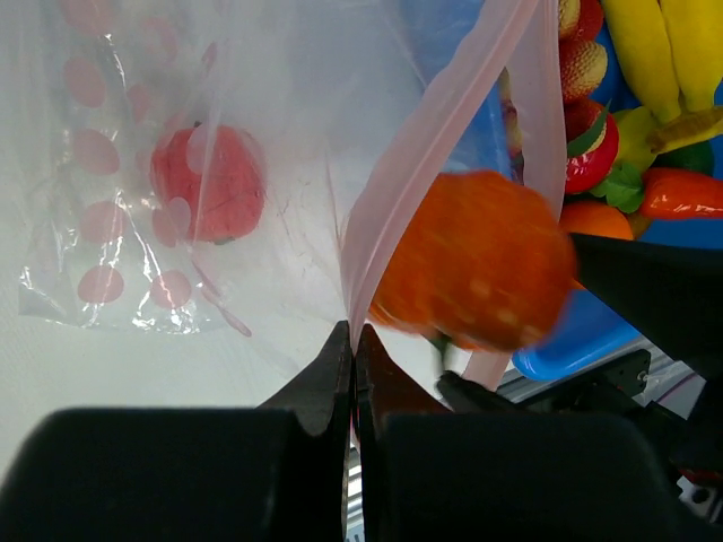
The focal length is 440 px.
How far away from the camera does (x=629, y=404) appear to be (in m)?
0.502

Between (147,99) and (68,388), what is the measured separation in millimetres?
223

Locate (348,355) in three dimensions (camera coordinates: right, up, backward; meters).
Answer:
(-0.004, -0.020, -0.112)

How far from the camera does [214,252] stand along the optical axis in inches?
12.93

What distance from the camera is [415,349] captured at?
0.433 m

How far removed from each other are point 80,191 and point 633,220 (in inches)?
16.82

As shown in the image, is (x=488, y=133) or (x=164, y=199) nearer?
(x=488, y=133)

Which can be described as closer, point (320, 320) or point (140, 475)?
point (140, 475)

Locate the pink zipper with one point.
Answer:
(418, 169)

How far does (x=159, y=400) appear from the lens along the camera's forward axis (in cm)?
36.1

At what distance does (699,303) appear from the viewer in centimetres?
14.6

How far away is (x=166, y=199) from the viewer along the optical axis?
300 millimetres

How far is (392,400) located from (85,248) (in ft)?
0.962

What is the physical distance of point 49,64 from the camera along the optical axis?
25.5 centimetres

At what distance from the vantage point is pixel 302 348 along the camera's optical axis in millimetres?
388

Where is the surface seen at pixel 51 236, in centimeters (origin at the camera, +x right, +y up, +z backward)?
(-20.7, 2.6, -28.9)

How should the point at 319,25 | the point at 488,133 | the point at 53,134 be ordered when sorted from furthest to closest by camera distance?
the point at 319,25
the point at 53,134
the point at 488,133

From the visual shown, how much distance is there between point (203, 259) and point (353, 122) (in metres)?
0.152
